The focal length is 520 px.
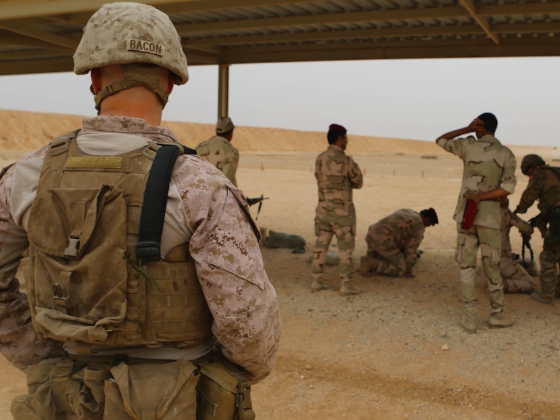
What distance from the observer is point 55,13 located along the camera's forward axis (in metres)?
5.40

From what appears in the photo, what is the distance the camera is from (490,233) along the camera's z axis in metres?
4.99

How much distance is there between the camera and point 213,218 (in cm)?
145

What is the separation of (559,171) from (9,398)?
584 centimetres

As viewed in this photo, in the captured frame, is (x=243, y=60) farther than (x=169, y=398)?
Yes

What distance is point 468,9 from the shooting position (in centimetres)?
497

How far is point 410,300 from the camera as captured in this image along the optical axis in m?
6.09

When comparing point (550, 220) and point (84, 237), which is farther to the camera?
point (550, 220)

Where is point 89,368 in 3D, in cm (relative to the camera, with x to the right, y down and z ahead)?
(-57, 48, 159)

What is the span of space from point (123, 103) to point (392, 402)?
9.95 feet

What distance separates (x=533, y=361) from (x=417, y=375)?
1.09m

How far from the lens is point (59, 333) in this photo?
1.49 meters

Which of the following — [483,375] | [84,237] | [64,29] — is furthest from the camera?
[64,29]

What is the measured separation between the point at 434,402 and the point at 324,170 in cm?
332

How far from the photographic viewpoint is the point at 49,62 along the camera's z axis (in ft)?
32.7

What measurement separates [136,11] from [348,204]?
503 centimetres

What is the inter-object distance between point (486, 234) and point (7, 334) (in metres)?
4.38

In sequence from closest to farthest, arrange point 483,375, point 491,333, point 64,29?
point 483,375, point 491,333, point 64,29

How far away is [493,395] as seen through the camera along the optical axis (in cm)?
382

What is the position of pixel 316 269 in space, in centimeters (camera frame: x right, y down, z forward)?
(47, 76, 659)

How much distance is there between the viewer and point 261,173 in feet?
83.7

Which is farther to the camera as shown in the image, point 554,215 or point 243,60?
point 243,60

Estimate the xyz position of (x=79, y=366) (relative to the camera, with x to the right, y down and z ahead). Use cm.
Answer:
(-62, 49, 165)
